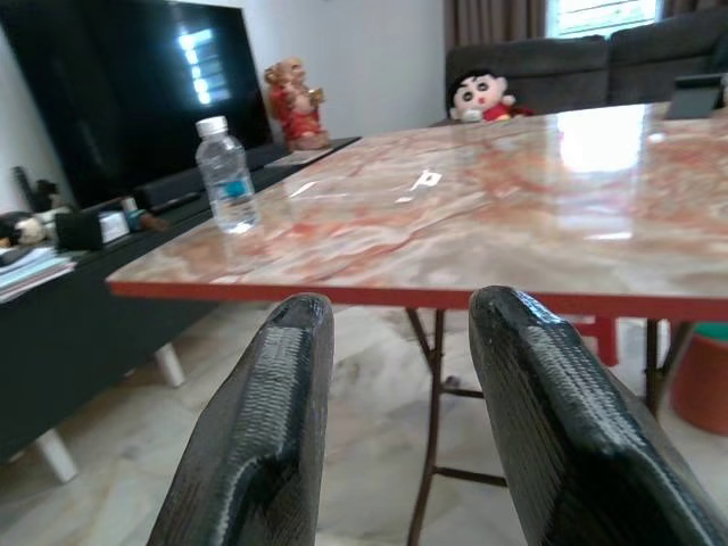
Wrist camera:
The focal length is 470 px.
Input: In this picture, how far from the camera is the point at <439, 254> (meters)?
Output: 0.409 meters.
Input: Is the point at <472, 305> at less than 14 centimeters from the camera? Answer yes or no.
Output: Yes.
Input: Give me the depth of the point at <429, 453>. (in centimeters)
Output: 89.3 centimeters.
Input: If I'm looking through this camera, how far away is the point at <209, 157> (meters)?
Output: 0.550 meters.
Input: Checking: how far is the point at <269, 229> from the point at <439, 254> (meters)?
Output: 0.241 meters.
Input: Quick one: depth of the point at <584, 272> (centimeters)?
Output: 33.7 centimeters.
